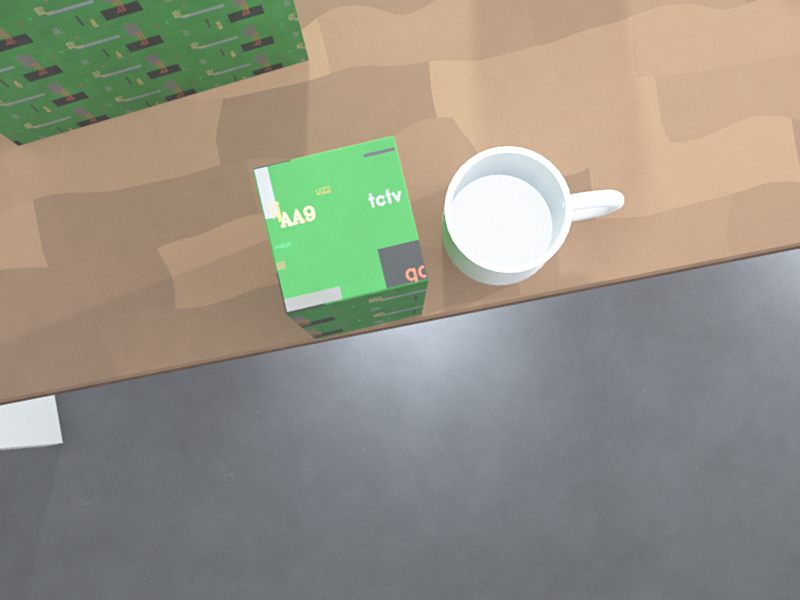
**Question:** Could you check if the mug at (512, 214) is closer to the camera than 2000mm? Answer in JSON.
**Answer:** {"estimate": true}

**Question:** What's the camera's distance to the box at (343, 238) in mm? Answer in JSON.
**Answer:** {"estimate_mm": 612}

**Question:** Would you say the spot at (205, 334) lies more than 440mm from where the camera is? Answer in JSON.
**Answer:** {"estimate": true}

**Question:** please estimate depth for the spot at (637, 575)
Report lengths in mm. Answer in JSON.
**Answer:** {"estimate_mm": 1570}

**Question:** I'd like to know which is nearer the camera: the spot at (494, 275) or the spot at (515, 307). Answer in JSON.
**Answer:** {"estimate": "spot at (494, 275)"}

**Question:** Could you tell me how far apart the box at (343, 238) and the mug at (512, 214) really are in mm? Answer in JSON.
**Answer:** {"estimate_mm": 234}

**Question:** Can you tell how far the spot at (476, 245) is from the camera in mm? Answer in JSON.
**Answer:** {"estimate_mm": 820}

